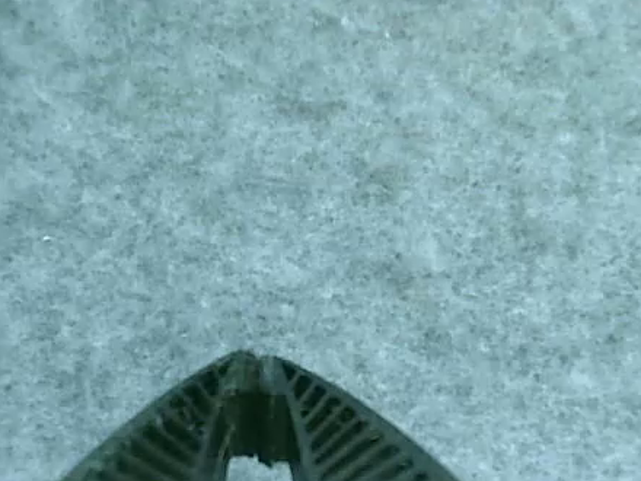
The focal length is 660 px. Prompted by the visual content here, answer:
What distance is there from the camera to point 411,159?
0.520 feet

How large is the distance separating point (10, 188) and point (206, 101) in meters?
0.049

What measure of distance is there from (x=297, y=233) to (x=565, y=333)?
6.6 centimetres

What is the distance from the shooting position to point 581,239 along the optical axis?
6.18 inches

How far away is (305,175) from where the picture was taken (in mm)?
156

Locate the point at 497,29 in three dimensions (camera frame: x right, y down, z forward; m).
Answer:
(0.045, -0.053, 0.166)

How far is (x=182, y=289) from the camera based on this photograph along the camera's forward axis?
0.488 ft

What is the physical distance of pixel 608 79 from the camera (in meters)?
0.166

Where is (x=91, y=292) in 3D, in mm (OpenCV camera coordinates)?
(-51, 12, 147)

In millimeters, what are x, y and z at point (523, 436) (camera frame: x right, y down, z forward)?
(45, 43, 146)

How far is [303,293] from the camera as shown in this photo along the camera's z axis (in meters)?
0.150

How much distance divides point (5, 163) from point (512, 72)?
12.4cm

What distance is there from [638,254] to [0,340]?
147 mm

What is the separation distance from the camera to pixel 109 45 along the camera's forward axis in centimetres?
15.8

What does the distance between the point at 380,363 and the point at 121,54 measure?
9.6 centimetres

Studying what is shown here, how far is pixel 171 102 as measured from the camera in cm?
15.7

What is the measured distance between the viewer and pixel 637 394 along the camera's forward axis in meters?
0.150

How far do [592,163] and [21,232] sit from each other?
136 millimetres
